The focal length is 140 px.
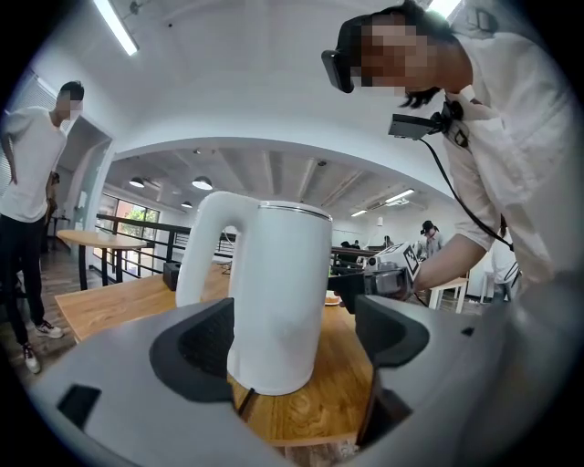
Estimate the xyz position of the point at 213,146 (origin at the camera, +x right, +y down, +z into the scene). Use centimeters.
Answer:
(-110.6, -119.3, 156.9)

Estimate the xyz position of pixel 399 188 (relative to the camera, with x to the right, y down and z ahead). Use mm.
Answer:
(3480, -1451, 3764)

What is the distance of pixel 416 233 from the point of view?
12.946 ft

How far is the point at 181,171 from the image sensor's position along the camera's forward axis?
4.386m

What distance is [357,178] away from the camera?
4068 millimetres

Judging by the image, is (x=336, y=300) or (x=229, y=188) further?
(x=229, y=188)

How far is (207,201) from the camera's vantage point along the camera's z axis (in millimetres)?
136

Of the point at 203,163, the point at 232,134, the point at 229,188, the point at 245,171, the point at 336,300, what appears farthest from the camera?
the point at 229,188

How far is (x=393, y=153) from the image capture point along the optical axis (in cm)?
157.2

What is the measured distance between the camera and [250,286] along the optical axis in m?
0.152

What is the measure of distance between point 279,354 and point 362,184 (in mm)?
5263

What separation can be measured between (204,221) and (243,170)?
560.4 cm

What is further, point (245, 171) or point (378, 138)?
point (245, 171)

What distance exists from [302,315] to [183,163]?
19.911 feet

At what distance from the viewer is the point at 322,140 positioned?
1485 mm

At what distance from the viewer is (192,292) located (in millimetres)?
128

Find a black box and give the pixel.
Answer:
(170, 273)

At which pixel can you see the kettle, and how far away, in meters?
(279, 293), 0.150 meters
